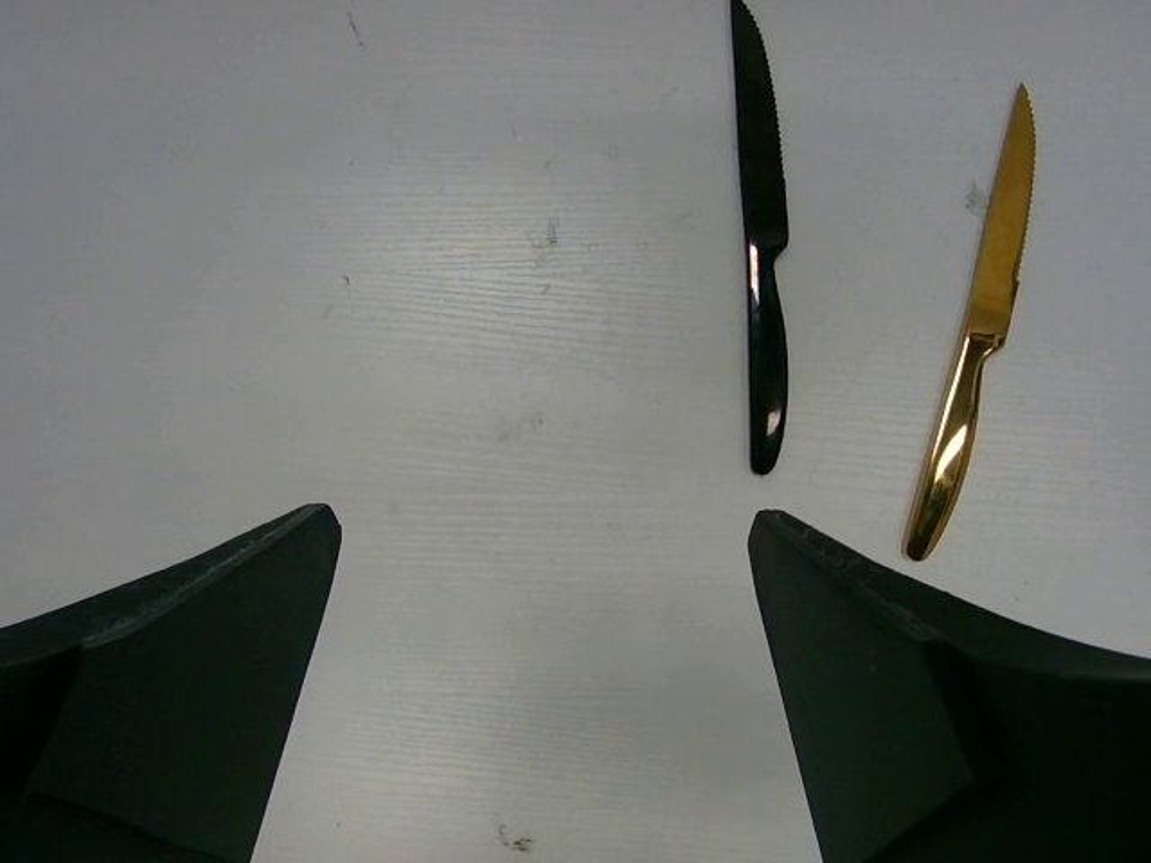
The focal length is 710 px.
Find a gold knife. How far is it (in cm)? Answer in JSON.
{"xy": [1000, 247], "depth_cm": 31.0}
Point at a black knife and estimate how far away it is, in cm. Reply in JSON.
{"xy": [761, 162], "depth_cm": 31.1}
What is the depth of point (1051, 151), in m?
0.311
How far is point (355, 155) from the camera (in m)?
0.321
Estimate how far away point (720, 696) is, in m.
0.315
